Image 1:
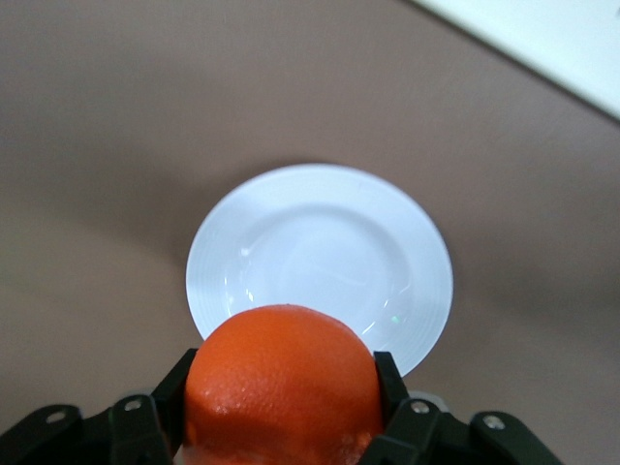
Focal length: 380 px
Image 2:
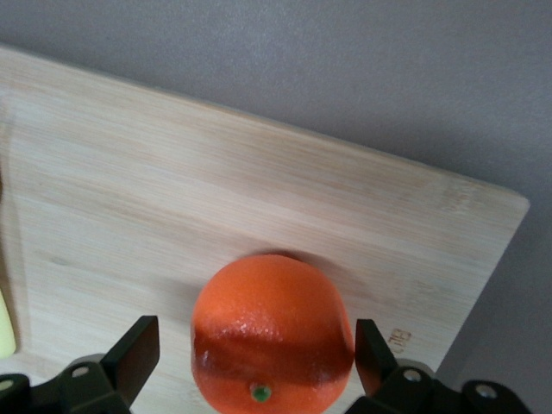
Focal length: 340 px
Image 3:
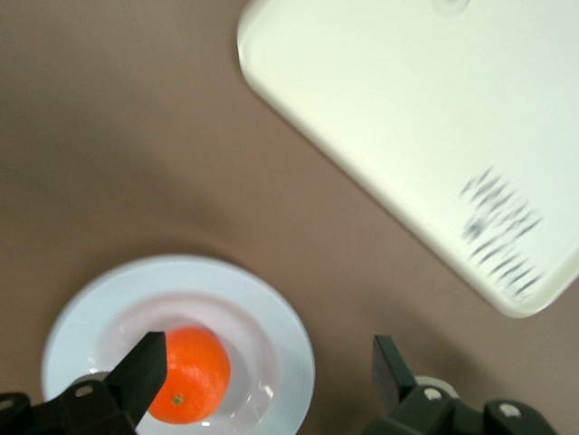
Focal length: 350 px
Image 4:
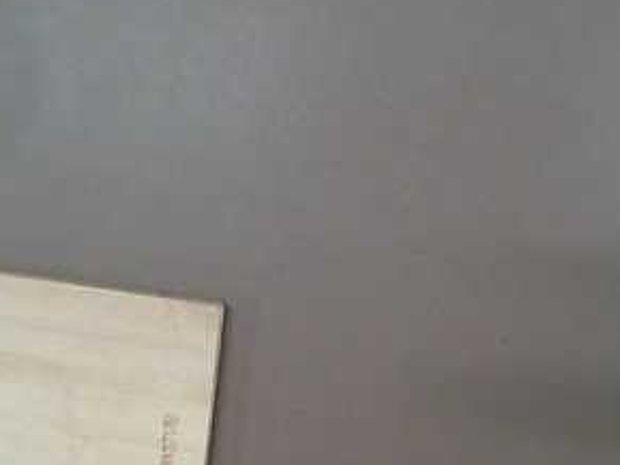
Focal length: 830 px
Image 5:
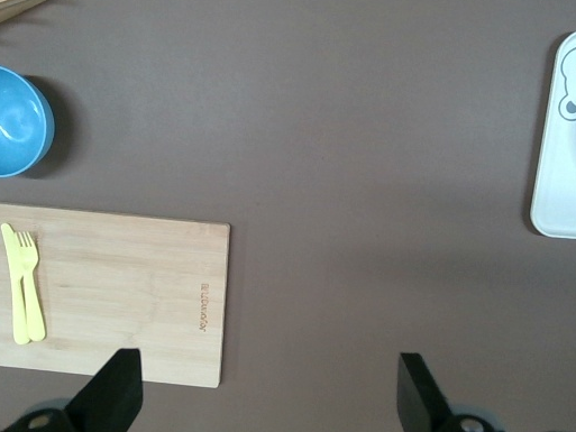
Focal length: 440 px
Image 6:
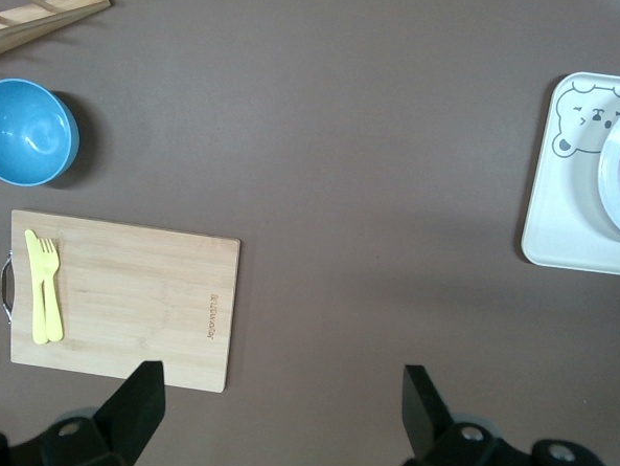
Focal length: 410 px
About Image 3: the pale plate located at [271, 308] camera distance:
30 cm
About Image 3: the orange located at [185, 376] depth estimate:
26 cm
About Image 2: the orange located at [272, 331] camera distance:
13 cm
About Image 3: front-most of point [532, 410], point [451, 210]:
point [532, 410]
